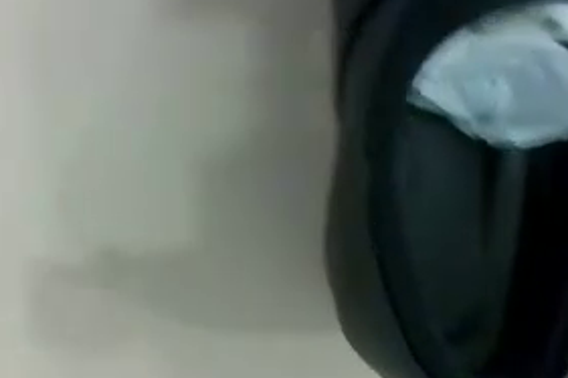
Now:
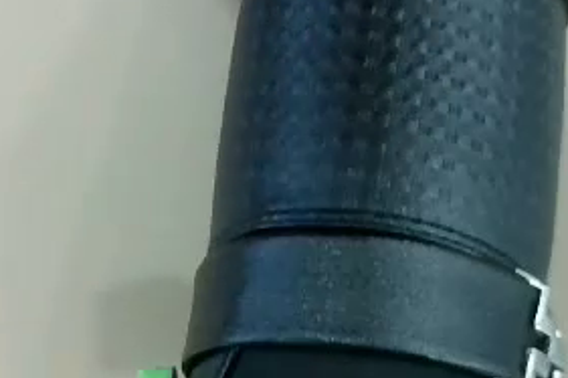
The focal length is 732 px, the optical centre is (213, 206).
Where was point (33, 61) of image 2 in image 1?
out of view
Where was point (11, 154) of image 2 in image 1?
out of view
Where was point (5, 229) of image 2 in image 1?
out of view
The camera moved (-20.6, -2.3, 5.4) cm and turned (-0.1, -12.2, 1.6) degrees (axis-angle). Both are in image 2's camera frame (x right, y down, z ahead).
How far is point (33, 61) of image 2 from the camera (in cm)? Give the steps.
In image 1: out of view, so can't triangulate
Estimated depth ≈ 20.9 cm
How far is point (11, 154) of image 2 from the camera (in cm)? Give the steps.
In image 1: out of view, so can't triangulate
Estimated depth ≈ 21.7 cm
